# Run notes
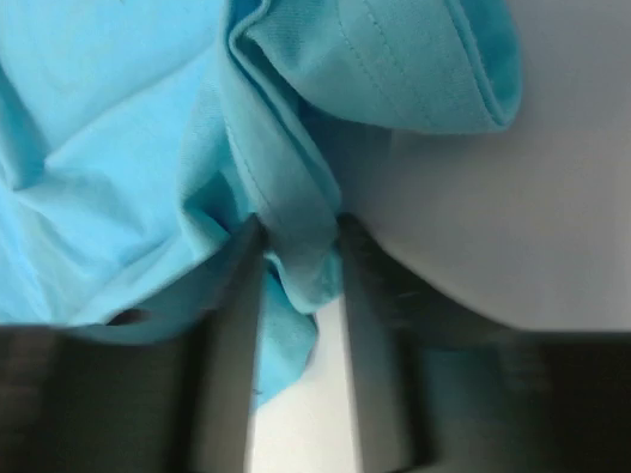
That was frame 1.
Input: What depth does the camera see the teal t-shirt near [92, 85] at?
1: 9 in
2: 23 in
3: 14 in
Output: 1
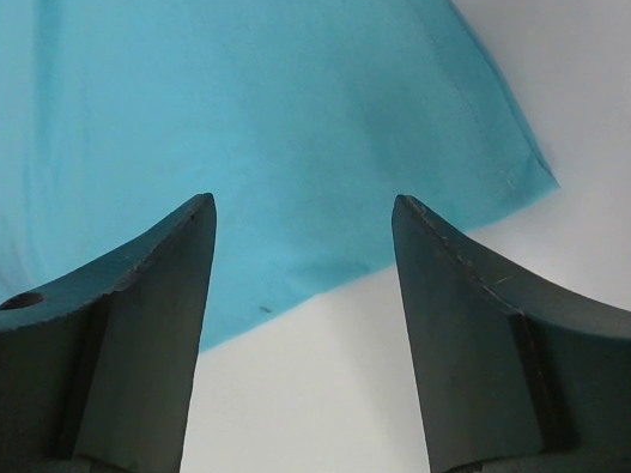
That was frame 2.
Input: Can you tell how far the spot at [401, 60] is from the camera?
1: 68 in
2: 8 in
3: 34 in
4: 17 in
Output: 2
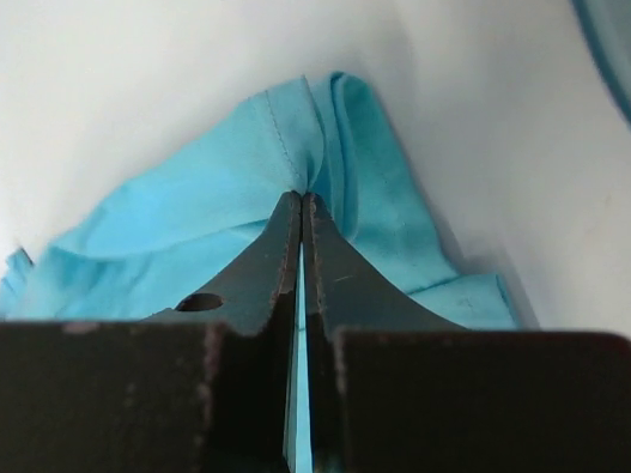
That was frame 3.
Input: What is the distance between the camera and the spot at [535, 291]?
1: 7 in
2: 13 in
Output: 1
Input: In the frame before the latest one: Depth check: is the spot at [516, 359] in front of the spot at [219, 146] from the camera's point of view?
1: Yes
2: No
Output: 1
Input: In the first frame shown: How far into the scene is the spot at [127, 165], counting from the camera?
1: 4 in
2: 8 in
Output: 2
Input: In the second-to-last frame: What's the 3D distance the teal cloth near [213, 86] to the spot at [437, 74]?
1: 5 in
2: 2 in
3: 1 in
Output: 1
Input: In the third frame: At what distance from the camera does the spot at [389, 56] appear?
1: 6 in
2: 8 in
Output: 2
